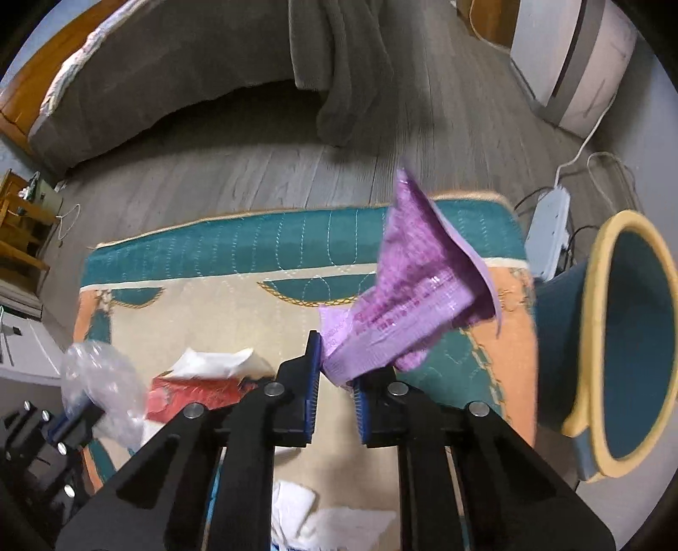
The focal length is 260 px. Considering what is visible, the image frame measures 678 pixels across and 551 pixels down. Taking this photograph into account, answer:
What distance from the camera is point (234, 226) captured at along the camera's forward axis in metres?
0.203

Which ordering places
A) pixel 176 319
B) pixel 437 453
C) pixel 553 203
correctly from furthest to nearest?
pixel 553 203, pixel 176 319, pixel 437 453

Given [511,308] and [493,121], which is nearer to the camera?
[511,308]

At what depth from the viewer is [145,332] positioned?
198 millimetres

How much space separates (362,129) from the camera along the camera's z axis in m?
0.527

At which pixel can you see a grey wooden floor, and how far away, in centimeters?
(263, 170), 53.1 centimeters

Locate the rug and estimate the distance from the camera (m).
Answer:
[220,305], 0.190 m

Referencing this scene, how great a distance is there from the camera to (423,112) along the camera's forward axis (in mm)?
525

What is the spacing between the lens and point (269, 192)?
0.508m

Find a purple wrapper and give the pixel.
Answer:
(415, 288)

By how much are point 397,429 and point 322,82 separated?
20.12 inches

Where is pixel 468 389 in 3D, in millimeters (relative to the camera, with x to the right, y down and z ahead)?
(87, 73, 143)

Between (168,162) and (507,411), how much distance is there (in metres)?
0.901

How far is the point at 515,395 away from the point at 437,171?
1.485ft

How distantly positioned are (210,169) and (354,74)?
16.04 inches

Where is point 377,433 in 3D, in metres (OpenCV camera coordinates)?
(0.012, 0.044, 0.063)

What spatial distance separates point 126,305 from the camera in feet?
0.679

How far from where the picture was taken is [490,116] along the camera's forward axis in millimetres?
500

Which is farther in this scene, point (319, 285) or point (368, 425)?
point (319, 285)

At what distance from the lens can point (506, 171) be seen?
44.7 cm
